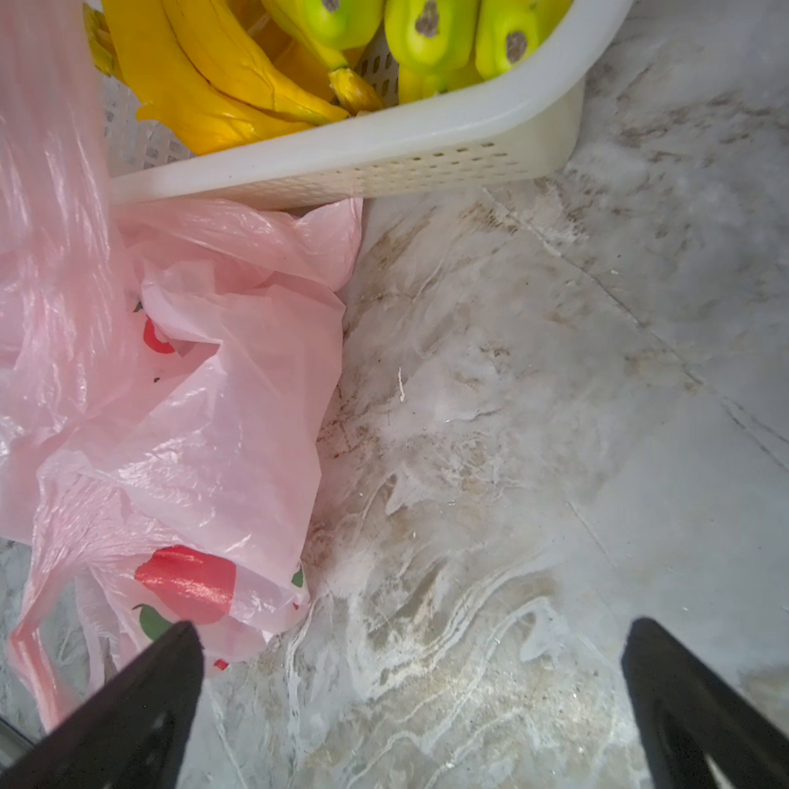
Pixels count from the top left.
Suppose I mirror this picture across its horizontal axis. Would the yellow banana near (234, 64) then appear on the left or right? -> Left.
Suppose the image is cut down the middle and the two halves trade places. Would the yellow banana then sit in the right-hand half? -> Yes.
